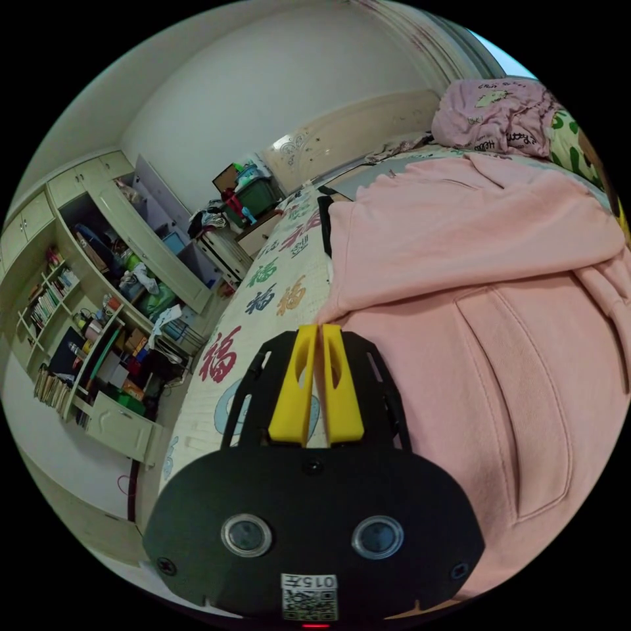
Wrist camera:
**Question:** Tell me if the spot at pixel (160,240) is nearer to the camera than 1 meter. Answer in JSON.
**Answer:** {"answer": false}

**Question:** How far from the camera would you say the spot at pixel (185,313) is? Use m. Answer in JSON.
**Answer:** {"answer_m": 2.0}

**Question:** Report the depth value at the spot at pixel (364,170). Use m. Answer in JSON.
**Answer:** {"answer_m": 1.1}

**Question:** How far does the spot at pixel (237,196) lie from the point of view of this shot? Use m. Answer in JSON.
**Answer:** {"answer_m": 1.6}

**Question:** How much is the distance from the spot at pixel (364,170) to the spot at pixel (399,346)? Use m. Answer in JSON.
**Answer:** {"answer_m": 1.5}

**Question:** Which is at less depth: the spot at pixel (191,338) or the spot at pixel (476,307)? Answer in JSON.
**Answer:** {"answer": "spot at pixel (476,307)"}

**Question:** If you measured straight from the spot at pixel (185,313) to the spot at pixel (160,240) with a ruler, what would you get? Use m. Answer in JSON.
**Answer:** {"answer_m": 1.0}

**Question:** Q: distance between the spot at pixel (191,338) and the spot at pixel (237,196)? Use m. Answer in JSON.
**Answer:** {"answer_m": 1.7}

